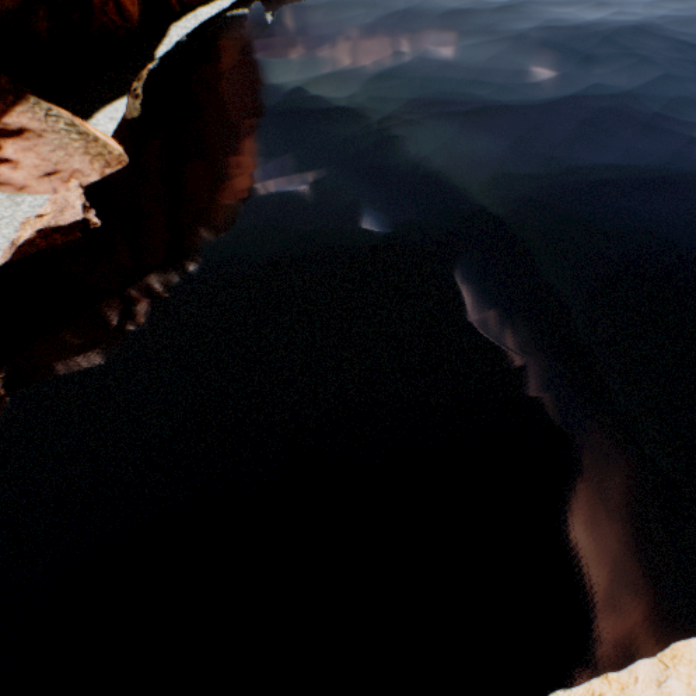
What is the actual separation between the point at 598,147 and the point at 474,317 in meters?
8.73

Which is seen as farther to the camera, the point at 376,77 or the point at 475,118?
the point at 376,77

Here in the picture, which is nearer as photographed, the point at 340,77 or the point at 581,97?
the point at 581,97

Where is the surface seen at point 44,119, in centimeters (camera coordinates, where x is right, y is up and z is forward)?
(-917, 695, 1420)

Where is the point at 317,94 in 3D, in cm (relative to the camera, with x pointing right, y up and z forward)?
(-109, 960, 1703)

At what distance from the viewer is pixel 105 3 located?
19183mm

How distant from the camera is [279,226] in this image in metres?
12.2

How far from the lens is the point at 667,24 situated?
20.0m

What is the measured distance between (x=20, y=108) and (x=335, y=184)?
977cm

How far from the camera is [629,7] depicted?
21583mm

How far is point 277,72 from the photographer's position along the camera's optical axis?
60.6ft

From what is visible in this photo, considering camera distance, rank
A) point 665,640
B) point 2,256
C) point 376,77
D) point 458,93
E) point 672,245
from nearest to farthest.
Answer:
1. point 665,640
2. point 672,245
3. point 2,256
4. point 458,93
5. point 376,77

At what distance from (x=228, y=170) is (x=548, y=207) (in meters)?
9.57

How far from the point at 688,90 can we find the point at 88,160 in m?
21.1

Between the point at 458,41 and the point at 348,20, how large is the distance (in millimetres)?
5906

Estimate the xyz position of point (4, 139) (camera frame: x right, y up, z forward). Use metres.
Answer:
(-9.86, 6.05, 13.59)

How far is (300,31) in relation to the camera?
2136 cm

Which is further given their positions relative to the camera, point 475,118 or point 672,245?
point 475,118

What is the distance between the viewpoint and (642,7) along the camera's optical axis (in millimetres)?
21514

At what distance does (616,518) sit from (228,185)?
1277cm

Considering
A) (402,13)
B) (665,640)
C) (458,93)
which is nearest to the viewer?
(665,640)

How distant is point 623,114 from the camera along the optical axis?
1509 cm

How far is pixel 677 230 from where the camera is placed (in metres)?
11.2
